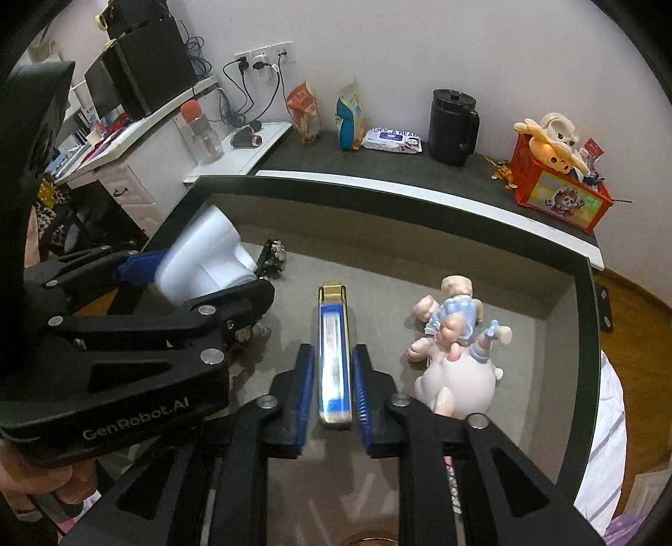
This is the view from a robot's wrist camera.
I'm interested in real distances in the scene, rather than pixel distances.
[request] Measure how far the spot at pixel (234,390) and the spot at pixel (534,239) are from each other. Roughly is fine.
[reply] 20cm.
[request] What's the z-distance of the spot at pixel (172,137) from the camera? Roughly is fine.
[reply] 69cm.
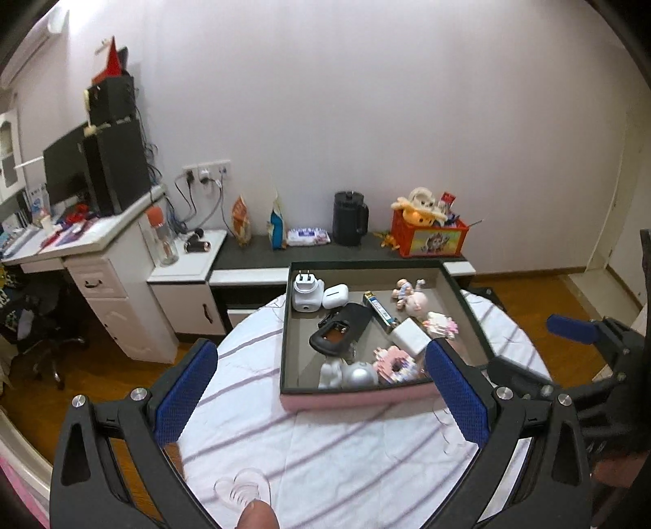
[request] Measure how far the spot at pixel (231,414) and the spot at pixel (241,217) are from each other. Roughly is fine.
[reply] 94cm.
[request] What's the z-distance of the spot at pixel (461,321) from the camera? Roughly is fine.
[reply] 35cm.
